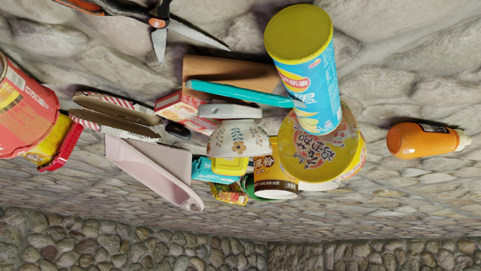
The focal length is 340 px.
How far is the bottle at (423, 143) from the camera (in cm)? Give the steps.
Edges: (386, 140), (471, 140)
Real size across the view ≈ 15.3 cm
Size in pixels = 471 − 386 = 85 px
Distance = focal length × real size / size in pixels = 340 × 15.3 / 85 = 61.2 cm
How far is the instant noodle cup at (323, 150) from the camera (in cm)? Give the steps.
Edges: (277, 142), (365, 142)
Real size across the view ≈ 15.1 cm
Size in pixels = 365 − 277 = 88 px
Distance = focal length × real size / size in pixels = 340 × 15.1 / 88 = 58.3 cm
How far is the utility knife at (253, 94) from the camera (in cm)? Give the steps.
Edges: (186, 82), (306, 106)
Real size across the view ≈ 15.8 cm
Size in pixels = √((306 − 186)² + (106 − 82)²) = 122 px
Distance = focal length × real size / size in pixels = 340 × 15.8 / 122 = 44.0 cm
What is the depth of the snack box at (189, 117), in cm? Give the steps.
Edges: (157, 100), (219, 126)
Real size across the view ≈ 12.2 cm
Size in pixels = √((219 − 157)² + (126 − 100)²) = 67 px
Distance = focal length × real size / size in pixels = 340 × 12.2 / 67 = 61.9 cm
